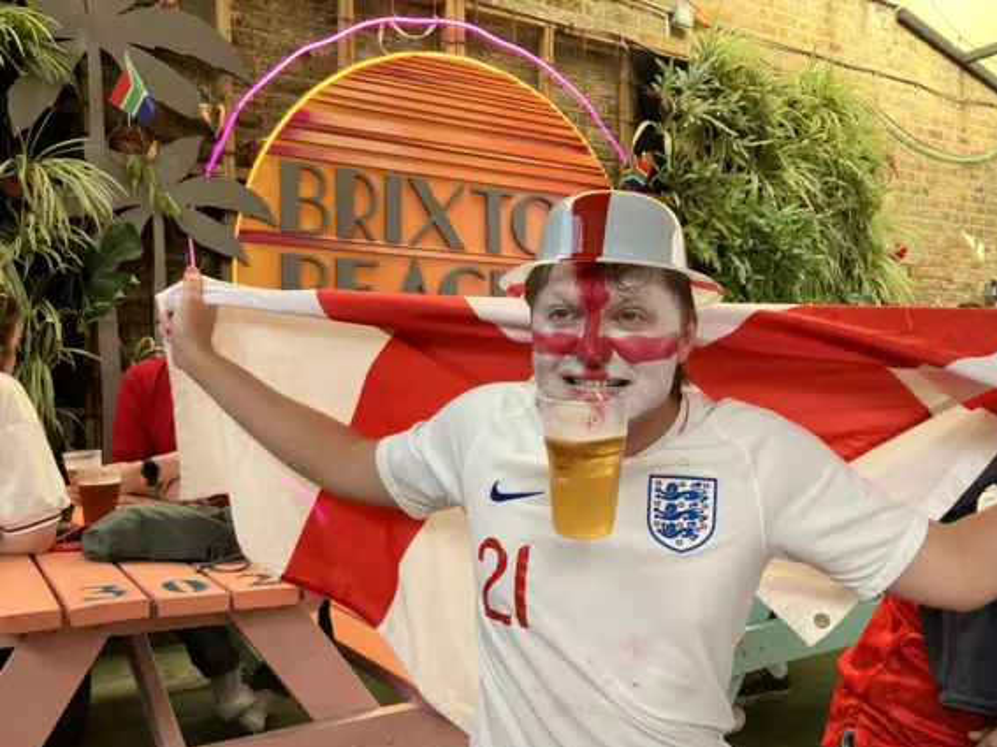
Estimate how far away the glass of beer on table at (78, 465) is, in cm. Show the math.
Endpoints: (64, 463), (102, 463)
Physical span ≈ 10.2 cm
Span in the image = 102 − 64 = 38 px
Focal length ≈ 930 px
Depth = focal length × physical span ÷ span in the image = 930 × 10.2 ÷ 38 = 249.6 cm
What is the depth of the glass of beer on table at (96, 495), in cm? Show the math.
Endpoints: (90, 466), (90, 526)
Physical span ≈ 15.5 cm
Span in the image = 526 − 466 = 60 px
Depth = focal length × physical span ÷ span in the image = 930 × 15.5 ÷ 60 = 240.2 cm
